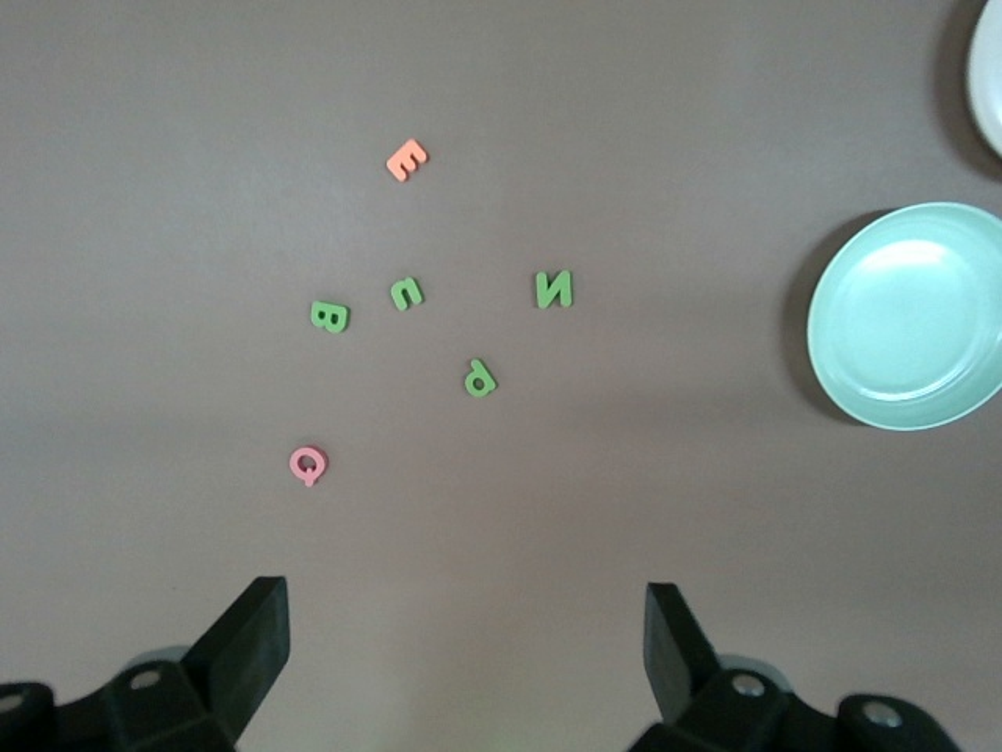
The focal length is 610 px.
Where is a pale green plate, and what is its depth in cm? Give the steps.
Location: (911, 318)
Opposite edges: (904, 207), (904, 430)
Apparent size = 430 − 207 = 223 px
Physical size ≈ 19.6 cm
Depth = focal length × physical size ÷ apparent size = 610 × 19.6 ÷ 223 = 53.6 cm
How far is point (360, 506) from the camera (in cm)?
59.0
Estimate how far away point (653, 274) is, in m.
0.543
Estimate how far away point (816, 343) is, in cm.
53.8
